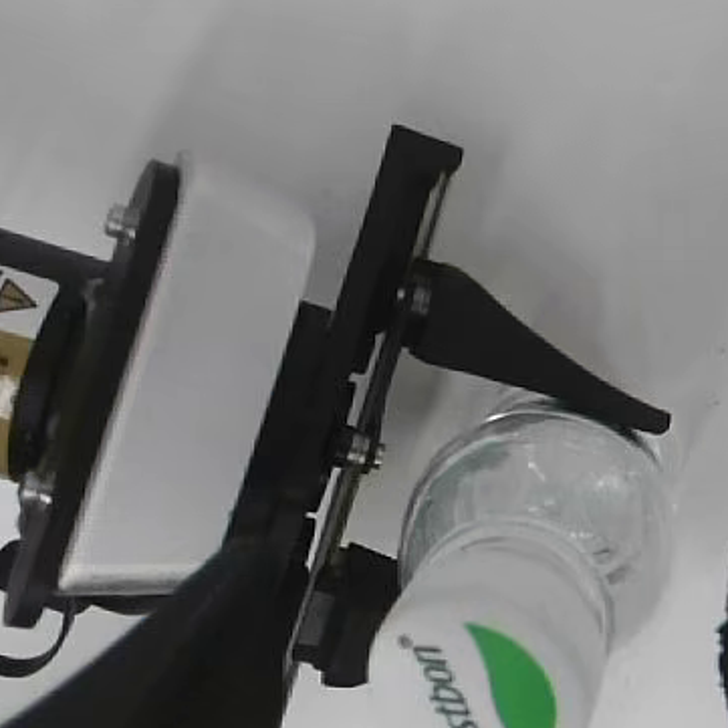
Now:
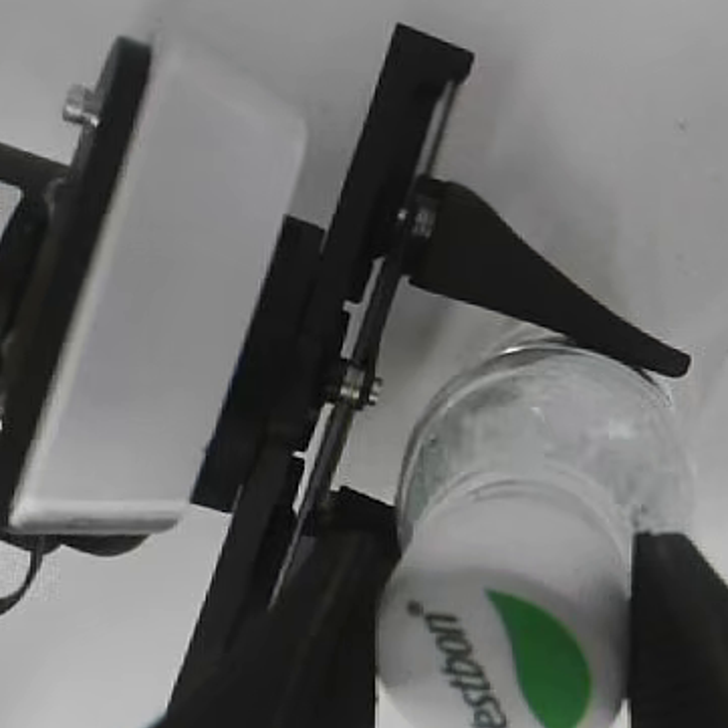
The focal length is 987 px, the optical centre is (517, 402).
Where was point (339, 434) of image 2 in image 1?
[347, 496]
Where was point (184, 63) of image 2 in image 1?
[210, 184]
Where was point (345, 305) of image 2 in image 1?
[352, 376]
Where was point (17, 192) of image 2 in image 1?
[54, 286]
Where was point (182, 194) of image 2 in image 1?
[209, 295]
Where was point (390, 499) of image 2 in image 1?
[393, 553]
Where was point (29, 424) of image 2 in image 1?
[76, 498]
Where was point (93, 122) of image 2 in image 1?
[131, 235]
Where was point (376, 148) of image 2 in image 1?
[376, 236]
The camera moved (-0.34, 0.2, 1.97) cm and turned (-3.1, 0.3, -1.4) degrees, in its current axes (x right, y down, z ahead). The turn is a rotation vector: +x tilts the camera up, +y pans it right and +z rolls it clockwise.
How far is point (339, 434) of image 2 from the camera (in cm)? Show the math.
Same point in image 1: (347, 496)
Lens distortion: small
Without the rotation = (347, 496) rotated by (3.1, -0.3, 1.4) degrees = (341, 438)
Disparity in y = 438 - 434 = 4 px, too small to triangulate
Depth by eye ≈ 23.0 cm
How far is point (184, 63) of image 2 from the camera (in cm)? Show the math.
Same point in image 1: (210, 184)
Lens distortion: small
Without the rotation = (210, 184) rotated by (3.1, -0.3, 1.4) degrees = (206, 119)
Disparity in y = 119 - 63 = 56 px
Pixels from centre = 119 - 402 = -283 px
Depth = (focal length * move down - pixels from centre * move ahead) / disparity = (987 * 0.2 - (-283) * 1.97) / 56 = (197.4 - (-557.51)) / 56 = 754.91 / 56 = 13.5 cm
